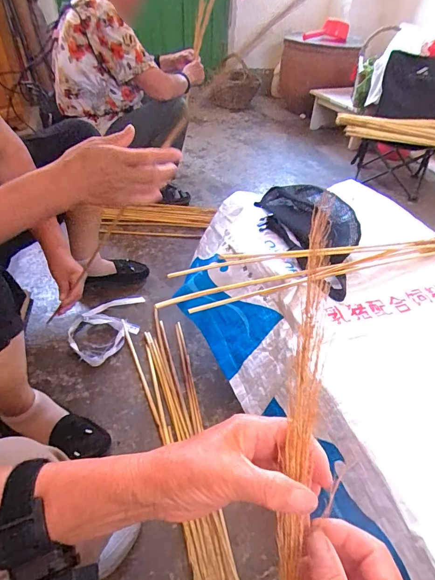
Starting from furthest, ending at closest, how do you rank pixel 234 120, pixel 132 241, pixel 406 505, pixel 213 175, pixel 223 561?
pixel 234 120 > pixel 213 175 > pixel 132 241 > pixel 223 561 > pixel 406 505

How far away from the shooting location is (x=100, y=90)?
1219mm

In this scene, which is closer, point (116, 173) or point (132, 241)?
point (116, 173)

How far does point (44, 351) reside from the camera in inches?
36.34

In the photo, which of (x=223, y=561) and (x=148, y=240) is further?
(x=148, y=240)

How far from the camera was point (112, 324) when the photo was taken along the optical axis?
98.8cm

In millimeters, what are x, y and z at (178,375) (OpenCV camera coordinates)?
(-93, 207, 893)

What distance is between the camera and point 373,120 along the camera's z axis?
135.8 centimetres

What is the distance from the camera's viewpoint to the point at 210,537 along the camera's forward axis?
0.632 m

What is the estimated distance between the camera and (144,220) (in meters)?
1.369

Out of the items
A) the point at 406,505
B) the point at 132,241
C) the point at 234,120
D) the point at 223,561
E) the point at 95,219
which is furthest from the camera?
the point at 234,120

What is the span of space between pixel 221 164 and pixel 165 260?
72.7cm

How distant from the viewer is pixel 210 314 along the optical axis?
82.5 centimetres

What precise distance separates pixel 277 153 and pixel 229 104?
908mm

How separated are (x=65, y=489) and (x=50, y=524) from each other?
0.84 inches

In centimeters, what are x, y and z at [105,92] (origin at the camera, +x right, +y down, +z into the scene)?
(-38.4, -67.9, 121.7)

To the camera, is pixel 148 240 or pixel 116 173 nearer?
pixel 116 173

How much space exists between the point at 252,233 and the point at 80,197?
46.5cm

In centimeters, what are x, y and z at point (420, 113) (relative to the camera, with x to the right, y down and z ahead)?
(84.0, -73.0, 143.6)

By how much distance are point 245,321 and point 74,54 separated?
1.122 m

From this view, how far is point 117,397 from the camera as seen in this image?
842 mm

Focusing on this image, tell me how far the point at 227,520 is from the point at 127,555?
0.570 ft

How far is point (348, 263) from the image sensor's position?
71.8 centimetres
